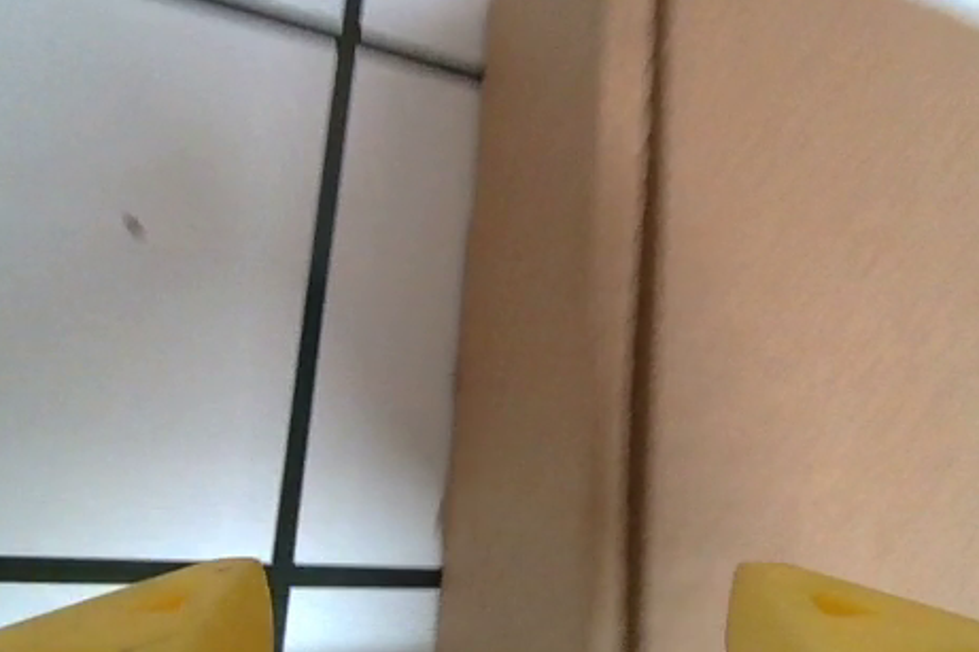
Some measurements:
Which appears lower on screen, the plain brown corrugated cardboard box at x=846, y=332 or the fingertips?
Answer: The fingertips.
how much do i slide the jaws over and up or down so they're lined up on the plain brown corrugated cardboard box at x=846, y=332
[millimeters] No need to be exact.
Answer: Right: 58mm; up: 5mm.
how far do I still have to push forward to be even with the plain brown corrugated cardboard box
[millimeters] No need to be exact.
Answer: 54mm.
